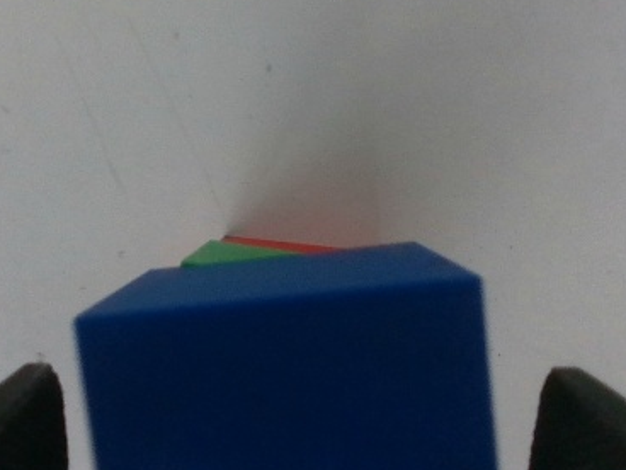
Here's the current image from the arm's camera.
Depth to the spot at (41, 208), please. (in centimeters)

23.6

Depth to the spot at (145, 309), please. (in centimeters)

11.7

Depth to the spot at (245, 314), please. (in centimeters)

11.4

